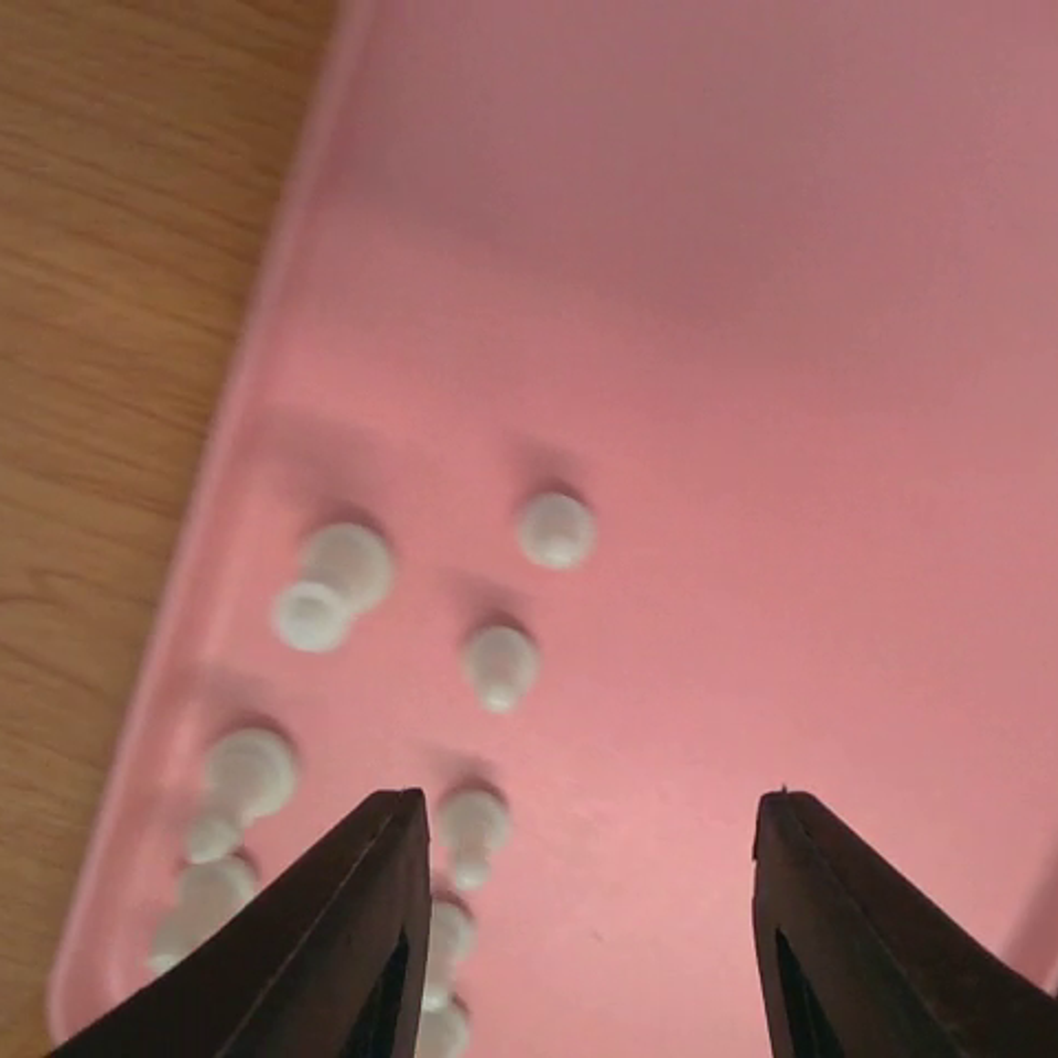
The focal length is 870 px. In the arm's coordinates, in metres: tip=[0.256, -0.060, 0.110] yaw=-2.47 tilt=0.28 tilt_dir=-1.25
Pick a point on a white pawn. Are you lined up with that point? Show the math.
White pawn: at (472, 821)
Spot straight below the gripper: (553, 616)
Error right in the picture ≈ -0.018 m
Error up in the picture ≈ -0.047 m
Picture right, in the arm's axes = (cos(yaw), sin(yaw)) = (cos(-2.47), sin(-2.47)) = (-0.783, -0.622)
Picture up, in the arm's axes = (-sin(yaw), cos(yaw)) = (0.622, -0.783)
Move = error right × picture right + error up × picture up = -0.018 × (-0.783, -0.622) + (-0.047) × (0.622, -0.783) = (-0.015, 0.048) m
New position = tip + move = (0.256, -0.060) + (-0.015, 0.048) = (0.241, -0.012) m
Length of the move = √((-0.015)² + 0.048²) = 0.050 m
Lined up (within 0.02 m)? 0.050 ≥ 0.02, so no
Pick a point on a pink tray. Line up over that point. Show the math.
Pink tray: at (893, 309)
Spot straight below the gripper: (553, 616)
Error right in the picture ≈ 0.074 m
Error up in the picture ≈ 0.065 m
Picture right, in the arm's axes = (cos(yaw), sin(yaw)) = (cos(-2.47), sin(-2.47)) = (-0.783, -0.622)
Picture up, in the arm's axes = (-sin(yaw), cos(yaw)) = (0.622, -0.783)
Move = error right × picture right + error up × picture up = 0.074 × (-0.783, -0.622) + 0.065 × (0.622, -0.783) = (-0.018, -0.097) m
New position = tip + move = (0.256, -0.060) + (-0.018, -0.097) = (0.238, -0.157) m
Length of the move = √((-0.018)² + (-0.097)²) = 0.099 m
Lined up already (within 0.02 m)? 0.099 ≥ 0.02, so no
